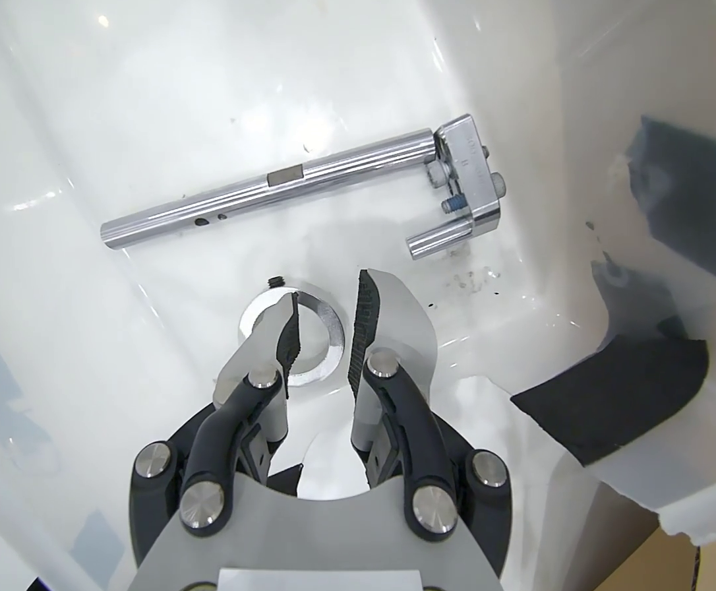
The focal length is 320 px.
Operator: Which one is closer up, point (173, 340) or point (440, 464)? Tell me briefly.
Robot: Point (440, 464) is closer to the camera.
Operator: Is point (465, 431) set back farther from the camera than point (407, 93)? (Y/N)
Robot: Y
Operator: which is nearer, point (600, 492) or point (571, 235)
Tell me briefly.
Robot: Point (571, 235).
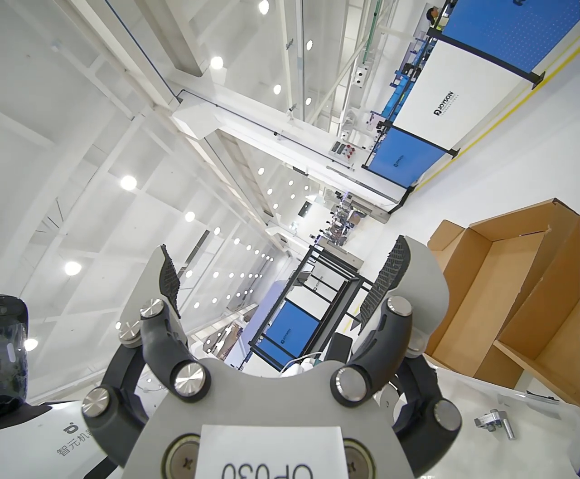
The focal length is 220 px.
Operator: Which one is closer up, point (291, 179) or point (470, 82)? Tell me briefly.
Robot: Point (470, 82) is closer to the camera.
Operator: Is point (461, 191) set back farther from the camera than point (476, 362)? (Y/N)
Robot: Y
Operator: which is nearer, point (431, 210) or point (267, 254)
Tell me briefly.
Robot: Point (431, 210).
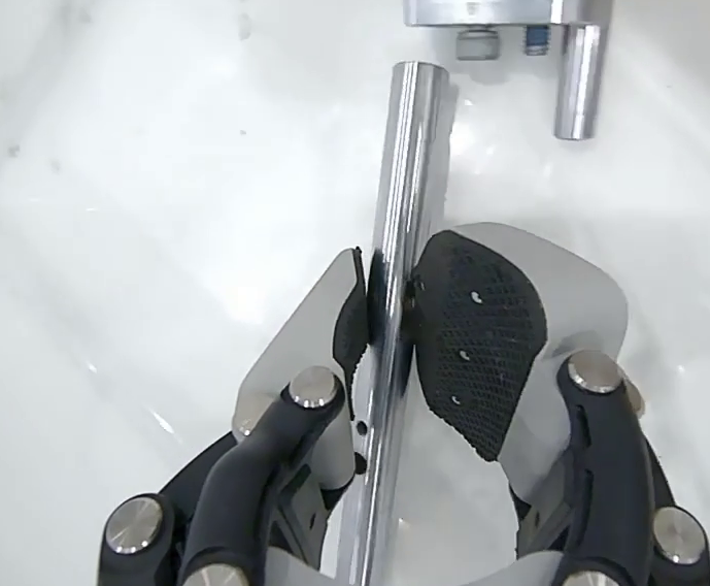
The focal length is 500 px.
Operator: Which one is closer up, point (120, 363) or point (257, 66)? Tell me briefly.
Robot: Point (257, 66) is closer to the camera.
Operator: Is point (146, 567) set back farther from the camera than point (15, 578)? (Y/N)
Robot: N
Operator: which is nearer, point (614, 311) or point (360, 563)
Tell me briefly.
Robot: Point (614, 311).
